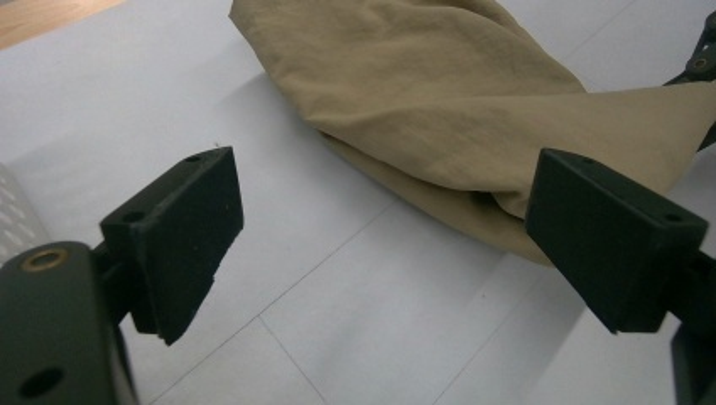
Out of point column 483, row 43 and the cloth near column 439, row 108, which is closer in? The cloth near column 439, row 108.
Which has more distance from the camera: point column 169, row 51 or point column 85, row 218? Point column 169, row 51.
Let me know the depth of point column 490, row 64. 8.4 inches.
distance camera point column 211, row 259 3.4 inches.
What's the range from the camera to point column 75, row 230? 8.3 inches.
depth of point column 301, row 257 8.3 inches.
How far is point column 211, row 259 located from point column 75, row 230? 7.1 inches.
Between the cloth near column 439, row 108 and point column 490, row 64, what's the distance? 2.6 inches.
